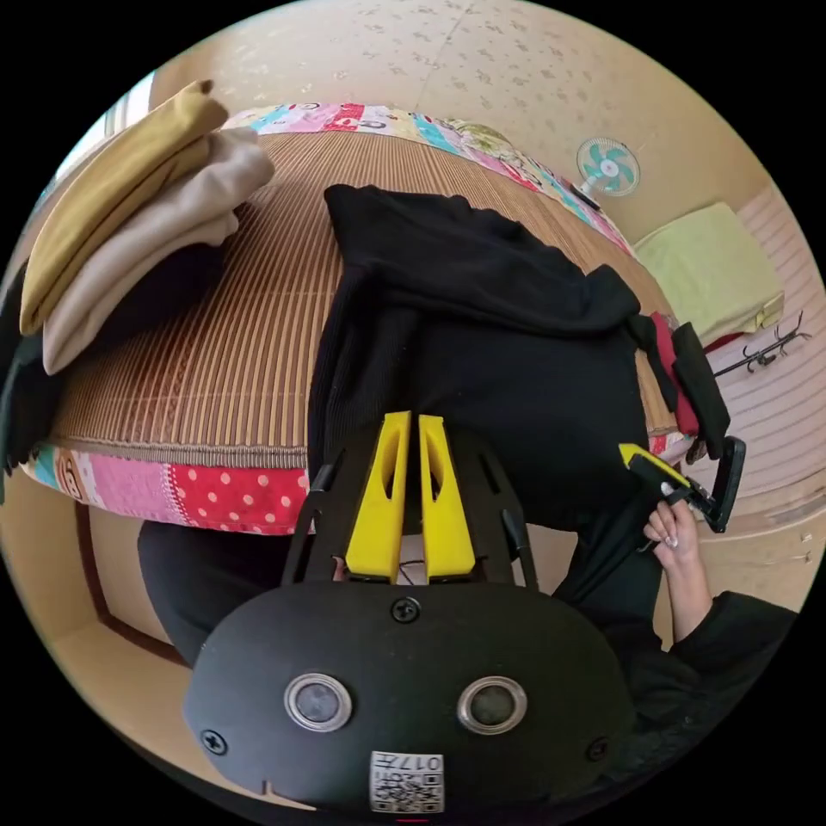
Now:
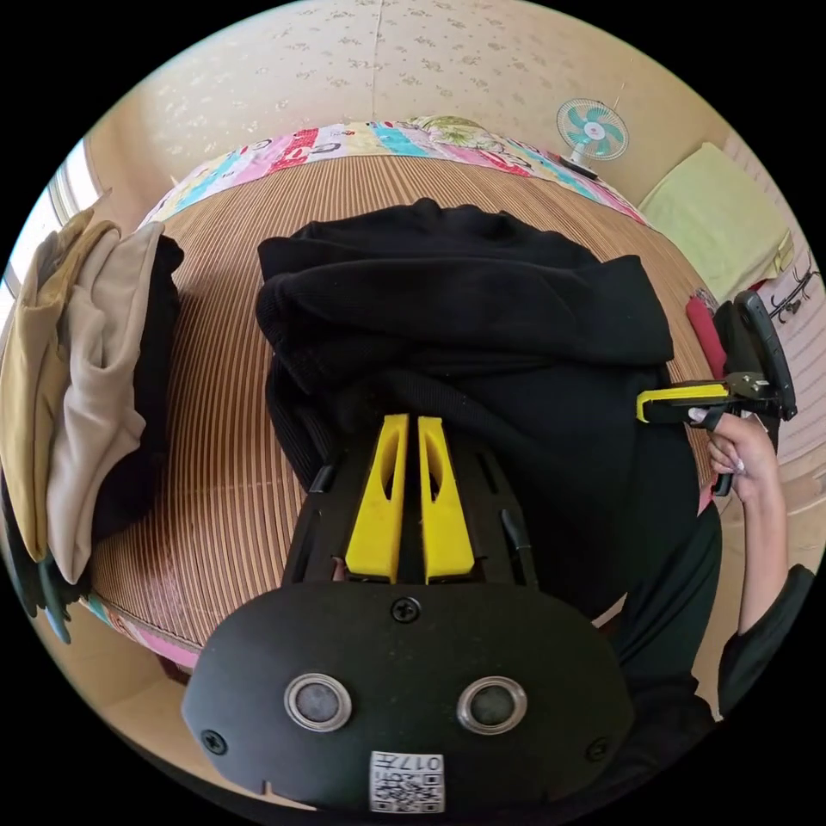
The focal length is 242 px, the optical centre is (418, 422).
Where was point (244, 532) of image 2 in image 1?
[291, 341]
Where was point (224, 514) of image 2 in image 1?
[274, 328]
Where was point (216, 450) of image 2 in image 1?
[278, 287]
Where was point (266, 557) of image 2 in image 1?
[307, 359]
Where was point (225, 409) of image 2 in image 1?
[293, 265]
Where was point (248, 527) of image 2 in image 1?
[296, 337]
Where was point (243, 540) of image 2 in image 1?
[287, 347]
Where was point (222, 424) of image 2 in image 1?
[288, 272]
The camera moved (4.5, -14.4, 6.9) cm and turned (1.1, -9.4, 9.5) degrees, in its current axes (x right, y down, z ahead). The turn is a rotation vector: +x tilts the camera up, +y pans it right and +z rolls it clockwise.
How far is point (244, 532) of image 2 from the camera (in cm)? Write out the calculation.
Same point in image 1: (291, 341)
Lens distortion: too large to triangulate
Estimated depth ≈ 15.6 cm
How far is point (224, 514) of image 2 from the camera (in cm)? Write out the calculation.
Same point in image 1: (274, 328)
Lens distortion: too large to triangulate
Estimated depth ≈ 15.8 cm
